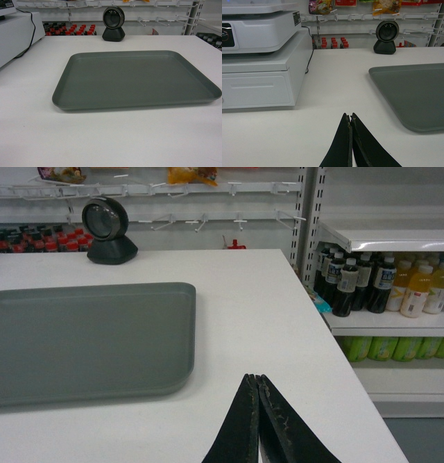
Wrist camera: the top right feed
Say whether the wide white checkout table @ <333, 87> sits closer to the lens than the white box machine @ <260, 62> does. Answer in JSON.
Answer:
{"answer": false}
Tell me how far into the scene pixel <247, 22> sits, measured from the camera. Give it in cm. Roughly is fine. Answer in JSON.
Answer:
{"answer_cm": 23}
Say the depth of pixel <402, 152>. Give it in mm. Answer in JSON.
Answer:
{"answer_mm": 217}
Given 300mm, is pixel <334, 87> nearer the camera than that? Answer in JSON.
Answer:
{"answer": false}
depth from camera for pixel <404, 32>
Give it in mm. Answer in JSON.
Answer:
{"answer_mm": 1091}
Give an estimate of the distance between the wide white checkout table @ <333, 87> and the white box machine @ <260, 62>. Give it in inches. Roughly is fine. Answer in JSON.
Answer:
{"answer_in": 8}
